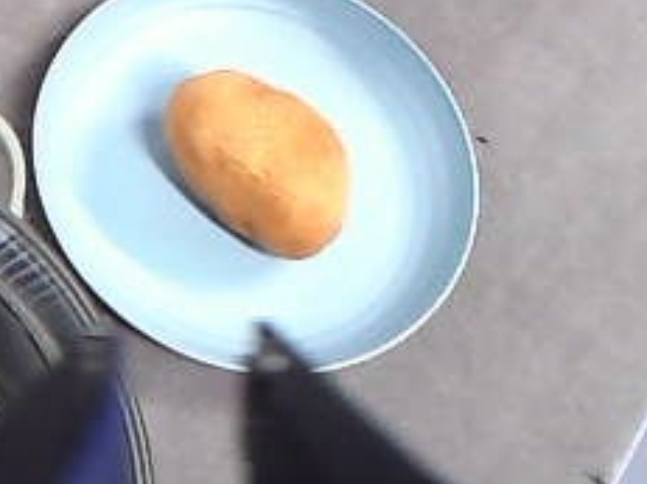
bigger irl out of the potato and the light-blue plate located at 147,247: the light-blue plate
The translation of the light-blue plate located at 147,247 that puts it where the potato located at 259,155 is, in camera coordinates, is 4.7cm to the right, 4.0cm up and 1.8cm back.
